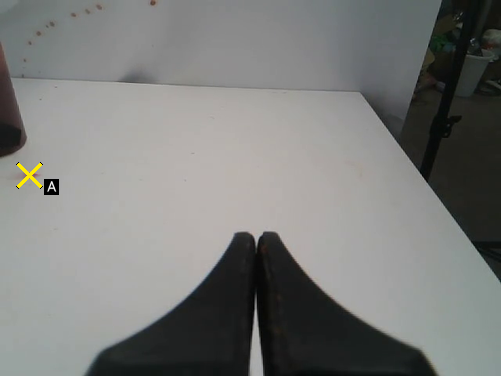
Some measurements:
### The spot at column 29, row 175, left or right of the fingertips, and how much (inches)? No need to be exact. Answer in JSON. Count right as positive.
{"right_in": -10}

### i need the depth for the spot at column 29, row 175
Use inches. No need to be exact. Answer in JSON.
{"result_in": 17}

